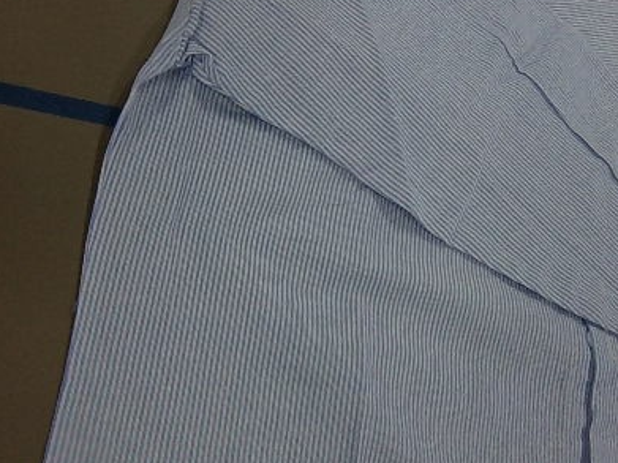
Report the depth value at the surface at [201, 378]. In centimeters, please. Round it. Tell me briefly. From where the picture was taken, the surface at [201, 378] is about 33 centimeters away.
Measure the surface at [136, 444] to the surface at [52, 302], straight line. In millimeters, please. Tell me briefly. The real-world distance between the surface at [136, 444] and the surface at [52, 302] is approximately 68 millimeters.
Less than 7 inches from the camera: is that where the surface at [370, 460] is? no
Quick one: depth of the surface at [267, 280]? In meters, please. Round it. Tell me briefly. Along the camera's viewing axis, the surface at [267, 280] is 0.35 meters out.
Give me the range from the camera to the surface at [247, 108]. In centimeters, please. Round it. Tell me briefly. The surface at [247, 108] appears at a camera distance of 37 centimeters.
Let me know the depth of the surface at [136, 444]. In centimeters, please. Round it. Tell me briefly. From the lens, the surface at [136, 444] is about 32 centimeters away.
